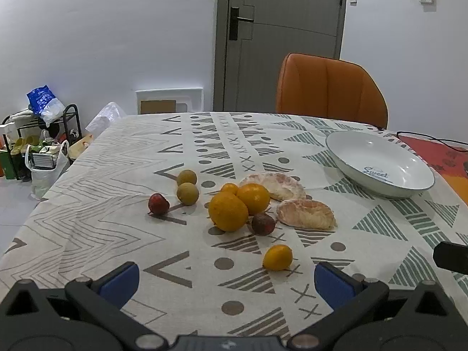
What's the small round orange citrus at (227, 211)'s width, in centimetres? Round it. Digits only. 4
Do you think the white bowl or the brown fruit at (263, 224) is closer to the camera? brown fruit
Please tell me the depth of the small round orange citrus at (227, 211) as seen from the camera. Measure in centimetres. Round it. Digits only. 27
